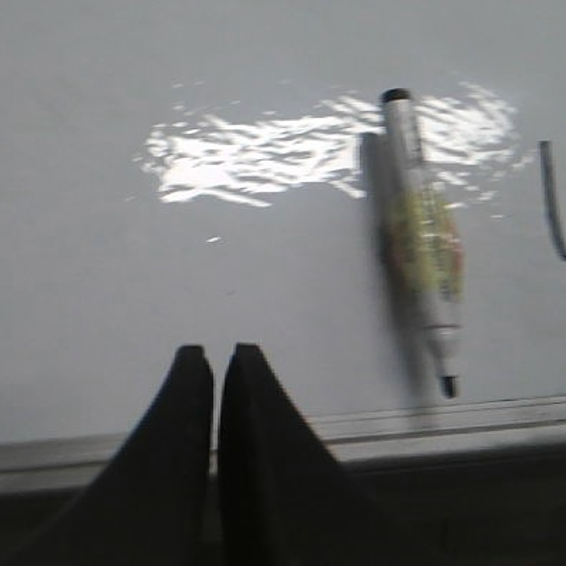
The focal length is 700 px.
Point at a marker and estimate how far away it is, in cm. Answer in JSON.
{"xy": [421, 231], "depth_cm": 28.1}
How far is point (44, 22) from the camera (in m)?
0.336
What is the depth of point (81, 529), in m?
0.064
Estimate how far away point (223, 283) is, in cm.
29.4
